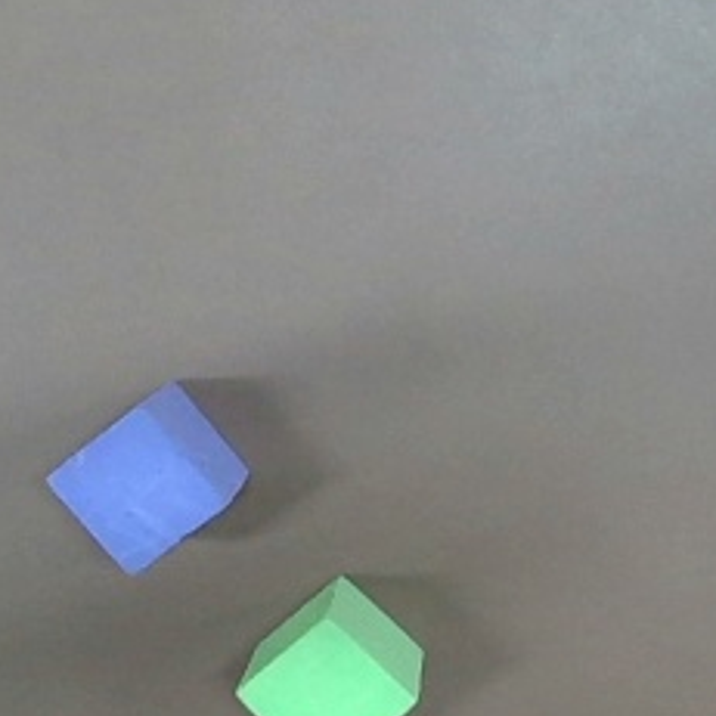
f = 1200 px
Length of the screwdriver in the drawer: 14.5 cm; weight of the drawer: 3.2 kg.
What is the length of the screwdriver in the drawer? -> 14.5 cm
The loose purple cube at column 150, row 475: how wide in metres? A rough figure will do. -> 0.07 m.
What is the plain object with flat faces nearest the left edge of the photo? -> A blue cube
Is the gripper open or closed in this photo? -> Can't tell; no gripper is in view
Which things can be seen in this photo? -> A blue cube and a green cube on a grey surface
